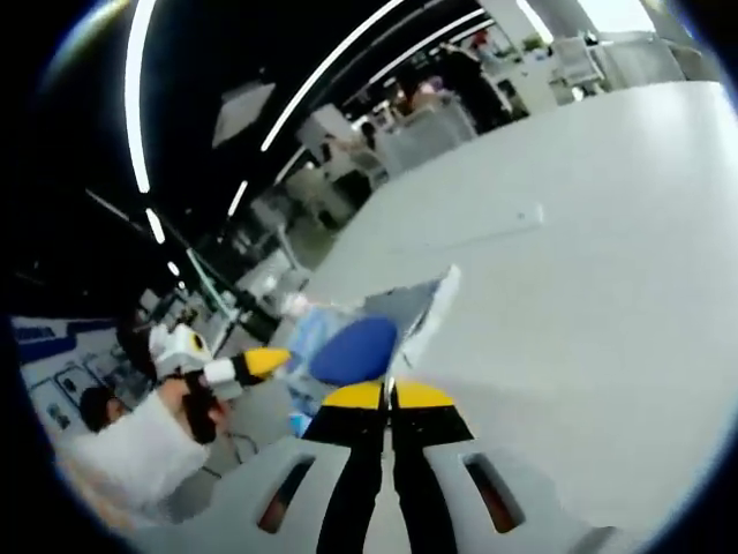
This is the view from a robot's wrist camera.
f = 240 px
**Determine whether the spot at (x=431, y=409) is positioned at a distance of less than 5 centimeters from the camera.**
no

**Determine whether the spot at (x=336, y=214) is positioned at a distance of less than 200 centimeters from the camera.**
no

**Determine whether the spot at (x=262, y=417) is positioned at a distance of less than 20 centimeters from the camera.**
no

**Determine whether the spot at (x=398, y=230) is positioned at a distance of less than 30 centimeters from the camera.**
no

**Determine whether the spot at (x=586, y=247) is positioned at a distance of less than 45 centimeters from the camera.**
yes

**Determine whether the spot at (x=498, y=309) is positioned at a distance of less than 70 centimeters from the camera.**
yes

